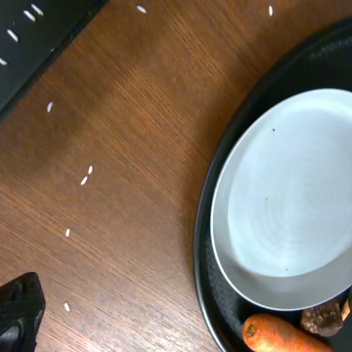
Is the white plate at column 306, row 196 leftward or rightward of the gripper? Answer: right
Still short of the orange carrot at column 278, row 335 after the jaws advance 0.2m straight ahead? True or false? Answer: false
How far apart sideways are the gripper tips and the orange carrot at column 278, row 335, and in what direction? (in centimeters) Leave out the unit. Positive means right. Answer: +6.7
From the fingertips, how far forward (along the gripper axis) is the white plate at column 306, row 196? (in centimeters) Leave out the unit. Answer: 17.0
